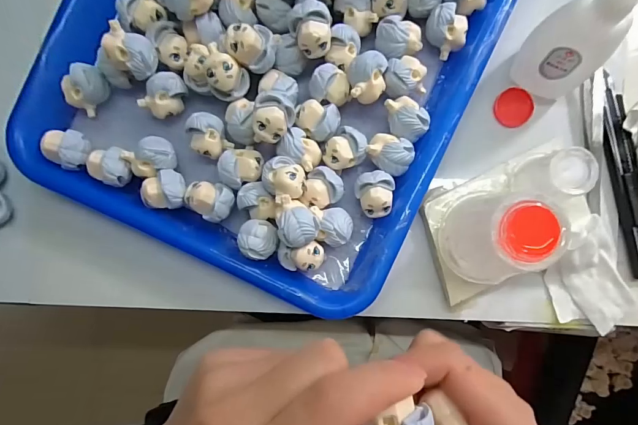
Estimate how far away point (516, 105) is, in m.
0.244
